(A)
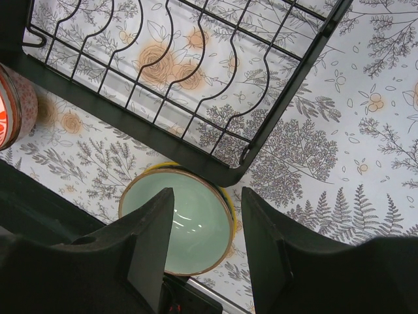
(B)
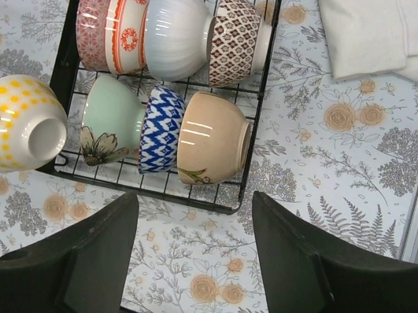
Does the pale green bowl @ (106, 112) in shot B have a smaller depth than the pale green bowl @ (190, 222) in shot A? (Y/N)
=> N
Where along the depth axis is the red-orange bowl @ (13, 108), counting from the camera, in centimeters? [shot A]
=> 26.8cm
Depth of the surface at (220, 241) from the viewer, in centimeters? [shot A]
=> 25.8cm
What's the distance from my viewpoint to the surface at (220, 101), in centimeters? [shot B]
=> 34.9cm
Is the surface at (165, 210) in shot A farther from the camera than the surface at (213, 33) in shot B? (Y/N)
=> N
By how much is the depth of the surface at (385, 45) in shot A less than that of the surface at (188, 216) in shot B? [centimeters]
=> 21.2cm
